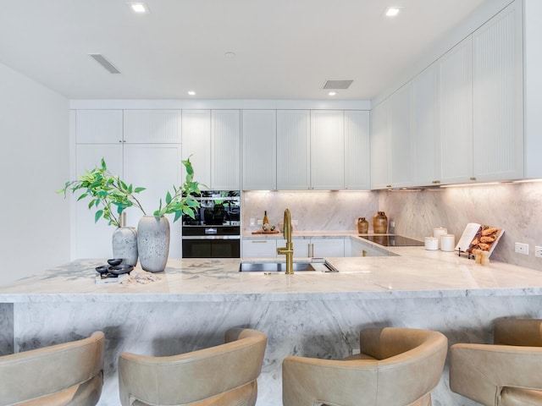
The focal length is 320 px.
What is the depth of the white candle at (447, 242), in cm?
268.6
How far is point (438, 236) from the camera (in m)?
2.828
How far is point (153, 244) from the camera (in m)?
1.715
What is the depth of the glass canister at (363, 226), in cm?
428.1
